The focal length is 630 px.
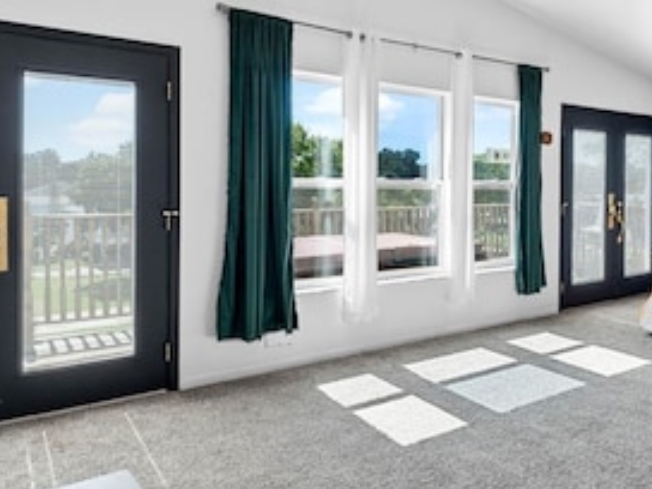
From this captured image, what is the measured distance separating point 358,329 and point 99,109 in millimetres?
2227

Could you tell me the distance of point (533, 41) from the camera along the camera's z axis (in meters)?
5.28

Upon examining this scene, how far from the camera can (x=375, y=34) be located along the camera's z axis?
174 inches

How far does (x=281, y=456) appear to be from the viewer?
121 inches

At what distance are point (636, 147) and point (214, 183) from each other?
4.71 meters

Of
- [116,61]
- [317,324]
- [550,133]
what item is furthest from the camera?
[550,133]

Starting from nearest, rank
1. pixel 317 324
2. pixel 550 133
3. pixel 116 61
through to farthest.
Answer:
pixel 116 61, pixel 317 324, pixel 550 133

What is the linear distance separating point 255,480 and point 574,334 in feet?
10.1

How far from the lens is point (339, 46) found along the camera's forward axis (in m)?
4.40

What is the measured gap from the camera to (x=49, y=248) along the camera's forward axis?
3771 mm

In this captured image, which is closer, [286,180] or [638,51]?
[286,180]

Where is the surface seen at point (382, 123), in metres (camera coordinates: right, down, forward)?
(0.46, -0.93, 4.71)

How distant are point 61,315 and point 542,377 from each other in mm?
2827

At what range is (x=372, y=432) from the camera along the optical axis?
3.28 metres

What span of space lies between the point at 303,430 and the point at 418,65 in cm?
281

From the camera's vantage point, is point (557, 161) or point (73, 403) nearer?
point (73, 403)

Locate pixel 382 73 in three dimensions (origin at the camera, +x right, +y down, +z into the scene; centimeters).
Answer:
(45, -129, 460)

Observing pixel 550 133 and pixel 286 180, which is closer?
pixel 286 180

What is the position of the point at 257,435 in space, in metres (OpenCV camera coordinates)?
(-0.28, 0.92, 3.35)

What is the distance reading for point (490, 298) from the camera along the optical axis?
5317 mm

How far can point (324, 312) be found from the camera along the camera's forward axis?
457cm

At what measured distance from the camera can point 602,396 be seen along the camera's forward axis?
3.52 metres

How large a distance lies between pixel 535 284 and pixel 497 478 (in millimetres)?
3039
